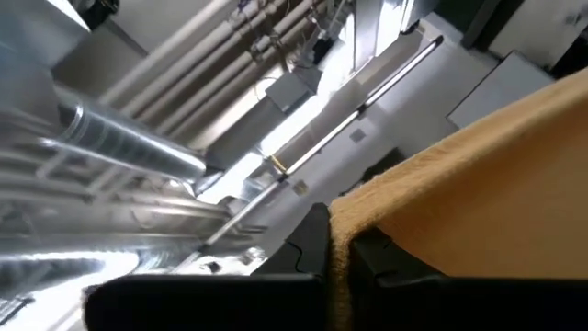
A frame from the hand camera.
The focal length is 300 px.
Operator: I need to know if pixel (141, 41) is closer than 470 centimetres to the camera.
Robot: Yes.
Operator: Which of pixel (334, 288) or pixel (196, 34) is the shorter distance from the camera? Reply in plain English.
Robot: Pixel (334, 288) is closer.
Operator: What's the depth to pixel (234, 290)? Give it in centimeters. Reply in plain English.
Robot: 3 centimetres from the camera.
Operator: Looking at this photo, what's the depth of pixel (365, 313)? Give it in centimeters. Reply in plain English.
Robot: Its depth is about 7 centimetres.
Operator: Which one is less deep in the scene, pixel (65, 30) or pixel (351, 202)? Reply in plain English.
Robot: The nearer one is pixel (351, 202).
